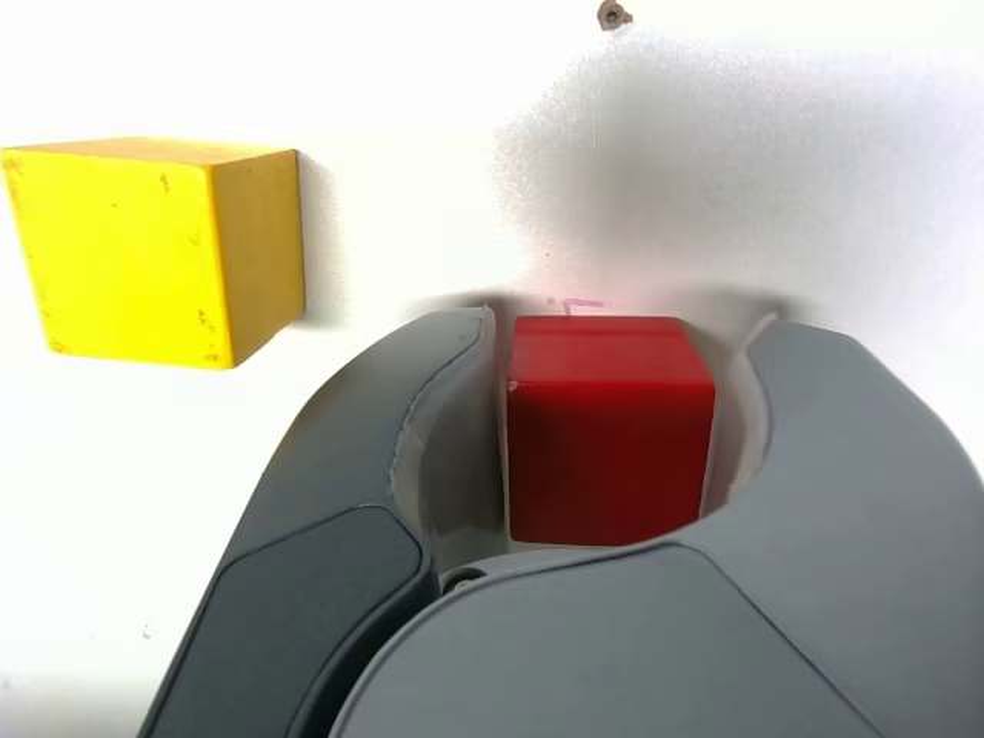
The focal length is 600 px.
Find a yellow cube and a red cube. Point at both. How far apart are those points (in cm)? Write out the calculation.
Yellow cube: pixel (154, 252), depth ≈ 11.3 cm
Red cube: pixel (611, 431), depth ≈ 11.7 cm
Gap in the image plane ≈ 9.4 cm
Depth gap = 11.7 - 11.3 = 0.4 cm
Total distance = sqrt(gap in the image plane^2 + depth gap^2) = sqrt(9.4^2 + 0.4^2) = 9.4 cm
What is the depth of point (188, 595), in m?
0.206
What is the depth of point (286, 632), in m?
0.063
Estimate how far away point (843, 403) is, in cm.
8.1
